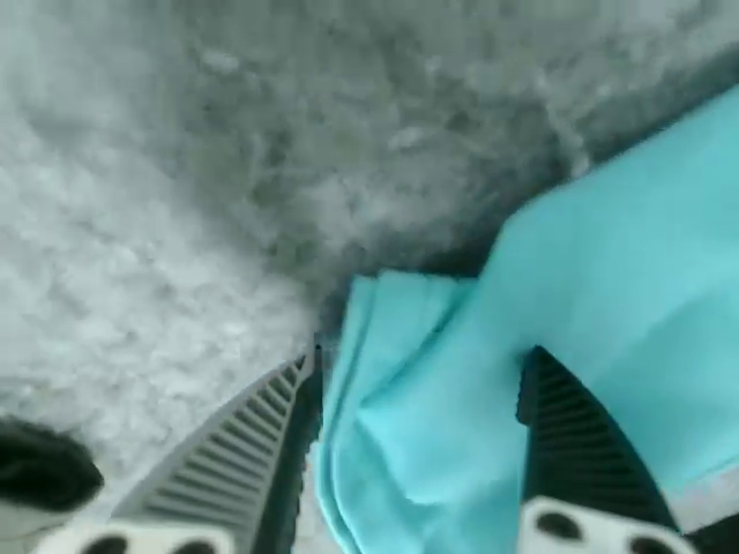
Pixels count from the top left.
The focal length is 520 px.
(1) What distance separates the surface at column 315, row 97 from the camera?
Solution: 10.9 cm.
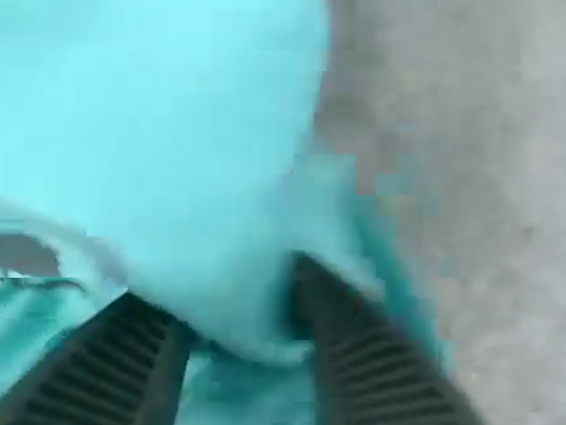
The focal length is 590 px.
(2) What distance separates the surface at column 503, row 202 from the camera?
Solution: 26.1 cm.
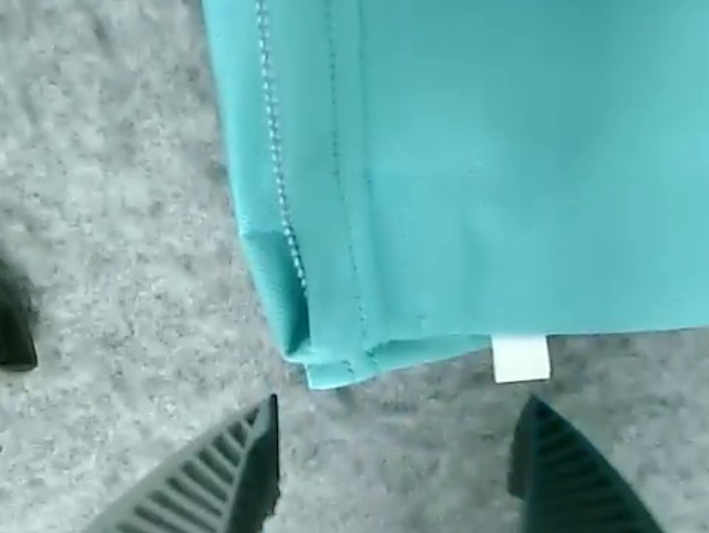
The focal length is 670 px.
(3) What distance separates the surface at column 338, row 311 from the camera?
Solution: 14.8 cm.
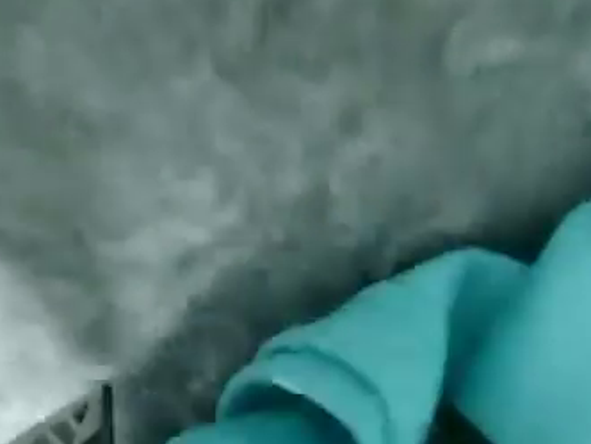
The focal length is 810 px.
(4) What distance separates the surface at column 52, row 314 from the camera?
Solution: 11.9 cm.
